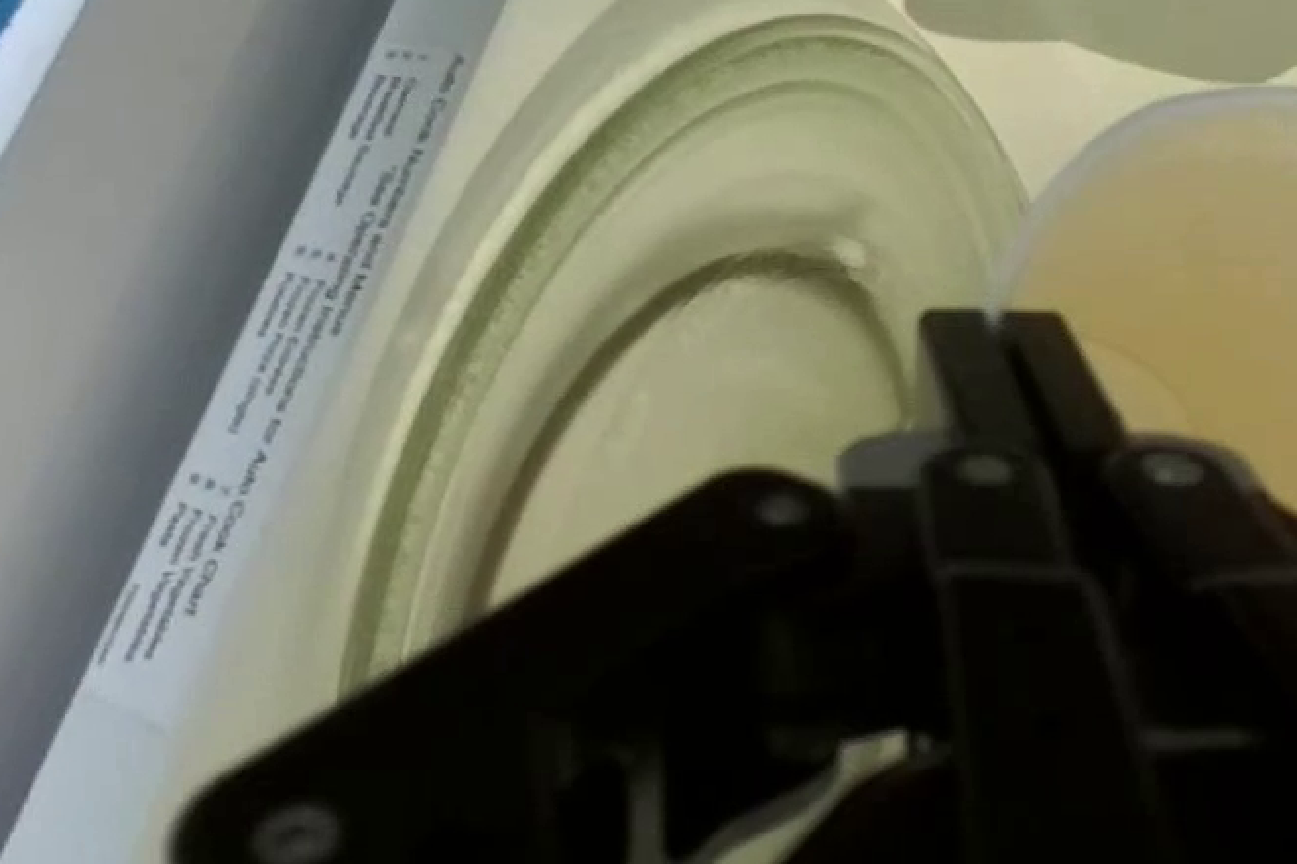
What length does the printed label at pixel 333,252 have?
That's around 5 inches.
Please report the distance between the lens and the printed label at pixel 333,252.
Somewhere near 10 inches.
